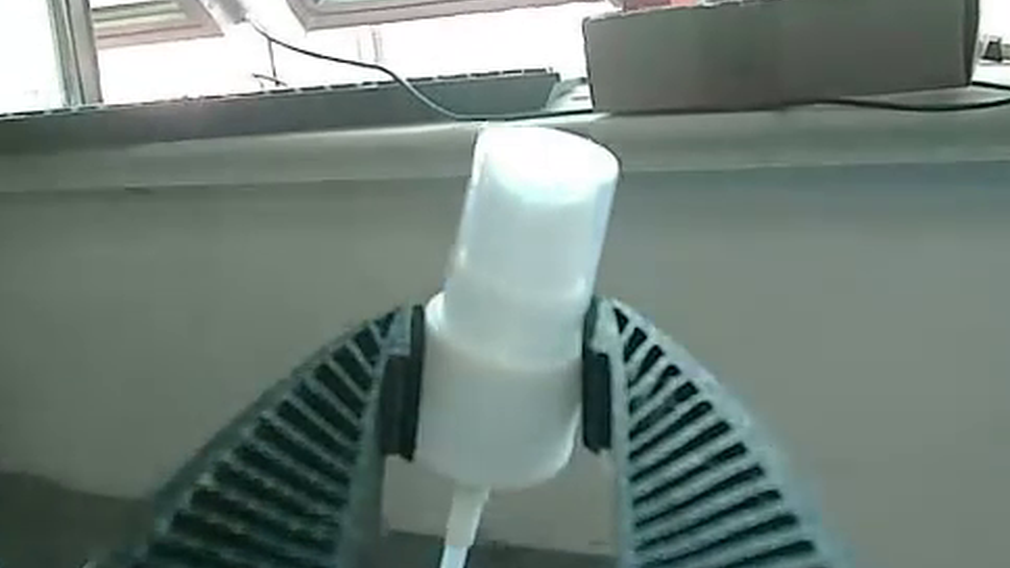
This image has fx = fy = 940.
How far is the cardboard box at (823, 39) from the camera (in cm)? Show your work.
Real span ≈ 17.2 cm
Opposite edges: (589, 65), (977, 23)
Span in pixels = √((977 - 589)² + (65 - 23)²) = 390 px
Distance from the camera = focal length × real span / span in pixels = 940 × 17.2 / 390 = 41.5 cm
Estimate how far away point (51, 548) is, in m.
0.638
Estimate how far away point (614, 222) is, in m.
0.512
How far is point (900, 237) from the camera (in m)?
0.460
